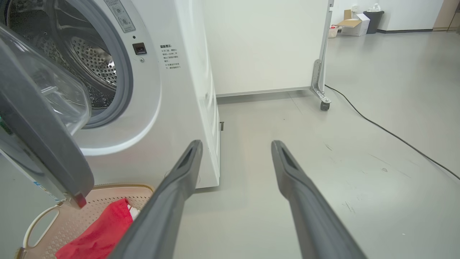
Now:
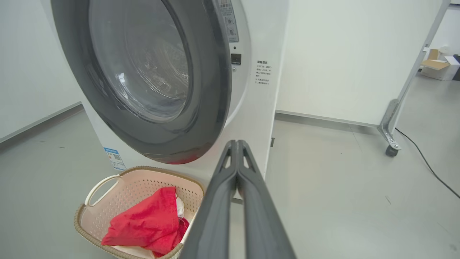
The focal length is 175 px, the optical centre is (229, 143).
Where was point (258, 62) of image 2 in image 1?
[161, 46]
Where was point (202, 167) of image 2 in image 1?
[149, 169]
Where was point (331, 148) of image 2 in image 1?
[275, 118]
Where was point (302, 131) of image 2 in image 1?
[248, 108]
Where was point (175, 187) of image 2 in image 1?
[126, 199]
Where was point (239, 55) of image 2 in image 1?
[142, 44]
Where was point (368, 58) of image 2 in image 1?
[285, 27]
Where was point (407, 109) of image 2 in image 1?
[334, 67]
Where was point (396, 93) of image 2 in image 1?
[317, 54]
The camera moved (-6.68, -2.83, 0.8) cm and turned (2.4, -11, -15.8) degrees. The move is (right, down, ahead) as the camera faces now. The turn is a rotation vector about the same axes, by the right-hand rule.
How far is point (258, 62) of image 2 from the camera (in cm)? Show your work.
Match in image 1: (161, 46)
Lens distortion: small
With the camera's turn undone = (161, 46) rotated by (-2.4, 11, 15.8) degrees = (224, 49)
Disparity in x = 224 - 258 = -34 px
Pixels from centre = 224 - 229 = -5 px
Depth = (focal length × move right - pixels from centre × move ahead) / disparity = (175 × (-6.68) - (-5) × 0.8) / (-34) = (-1169 - (-4)) / (-34) = -1165 / (-34) = 34.3 cm
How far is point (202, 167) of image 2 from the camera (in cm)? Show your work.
Match in image 1: (149, 169)
Lens distortion: small
With the camera's turn undone = (149, 169) rotated by (-2.4, 11, 15.8) degrees = (181, 157)
Disparity in x = 181 - 202 = -21 px
Pixels from centre = 181 - 229 = -48 px
Depth = (focal length × move right - pixels from centre × move ahead) / disparity = (175 × (-6.68) - (-48) × 0.8) / (-21) = (-1169 - (-38.4)) / (-21) = -1130.6 / (-21) = 53.8 cm
